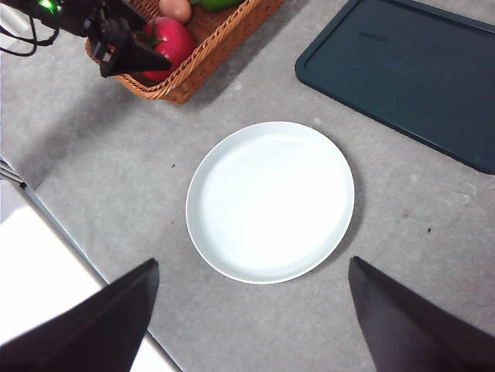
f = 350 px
The distance separating the round white plate @ <271, 201> and the tomato @ <165, 34> is roughly 26.1 cm.
Side to side, the width of the round white plate is about 18.4 cm.
Looking at the tomato @ <165, 34> and the round white plate, what sits nearer the lens is the round white plate.
